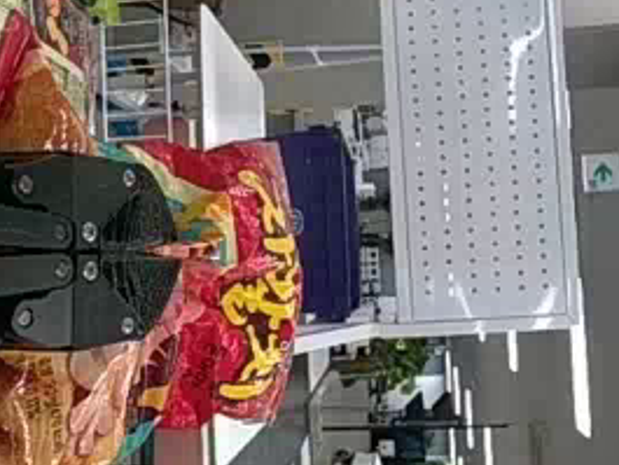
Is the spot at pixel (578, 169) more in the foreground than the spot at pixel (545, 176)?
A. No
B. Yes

A.

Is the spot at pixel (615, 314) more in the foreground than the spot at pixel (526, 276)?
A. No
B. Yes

A.

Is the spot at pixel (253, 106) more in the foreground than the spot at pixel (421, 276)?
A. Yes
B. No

B.

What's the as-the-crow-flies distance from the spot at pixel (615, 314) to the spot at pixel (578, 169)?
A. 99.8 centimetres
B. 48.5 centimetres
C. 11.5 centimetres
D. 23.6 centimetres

A.

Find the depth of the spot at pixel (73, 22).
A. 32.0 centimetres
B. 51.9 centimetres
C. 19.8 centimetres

B.

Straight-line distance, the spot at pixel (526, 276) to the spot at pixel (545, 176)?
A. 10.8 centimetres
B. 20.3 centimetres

A.

